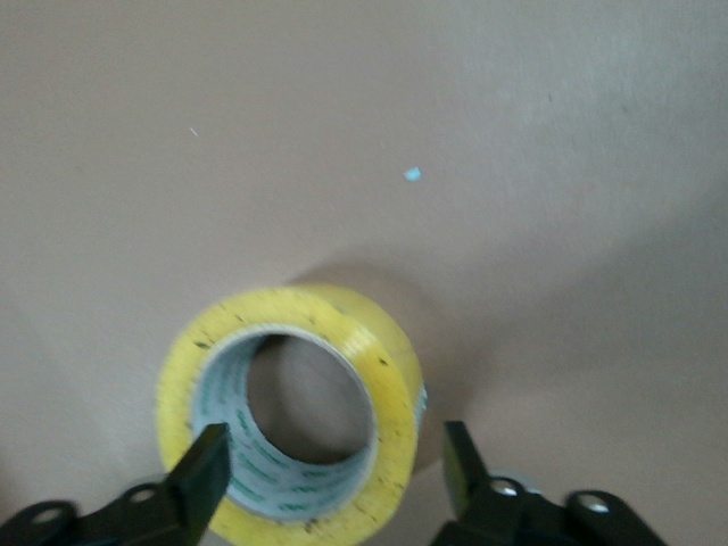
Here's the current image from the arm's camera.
> How far does pixel (204, 131) lie from the point of view of this shot? No need to be exact. Say it as you would aloud.
two hundred thirty-three millimetres
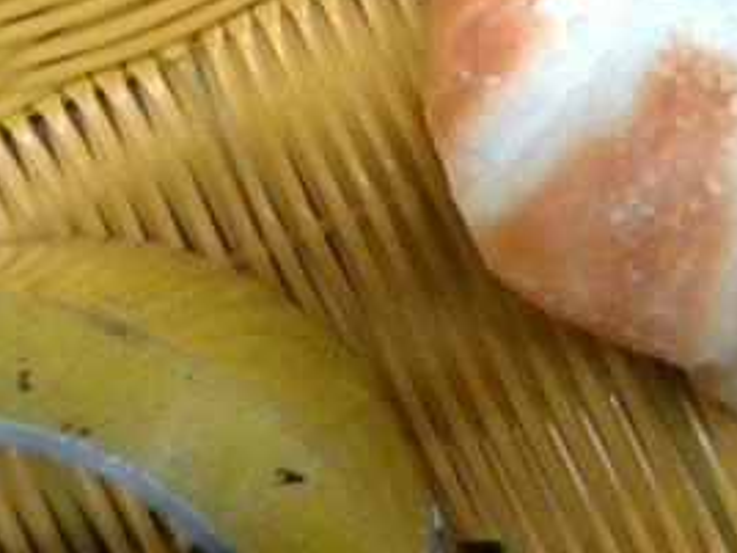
> How far does pixel (347, 403) lie from the point of view of this shot? No need to be exact. Say it as you would aloud.
one hundred forty-five millimetres
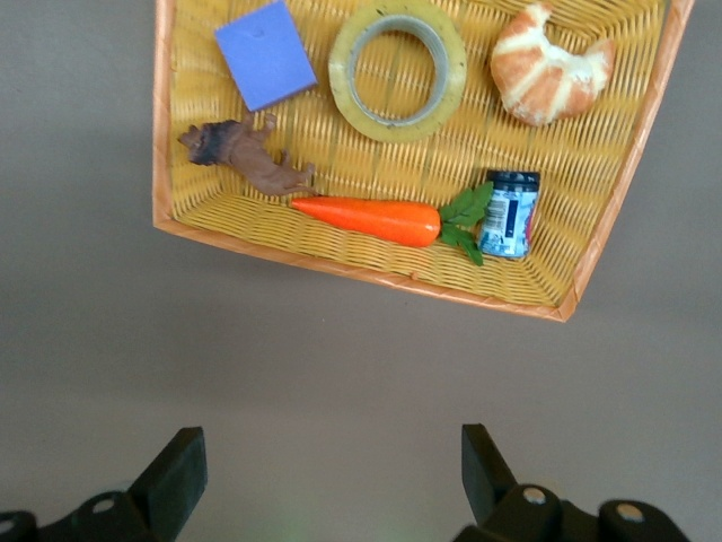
> How far does pixel (452, 429) lie from the point of view of this shot? No need to be exact. Say it as you would aloud.
five hundred twenty-three millimetres
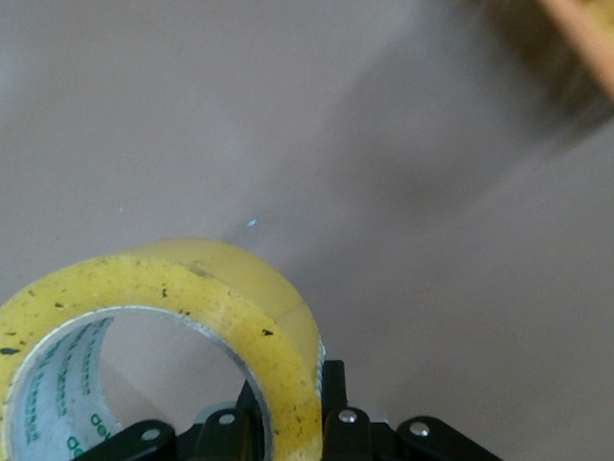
> How far does pixel (572, 102) lie from the point of view of this shot? No need to be exact. Say it as you would aloud.
two hundred sixty-four millimetres
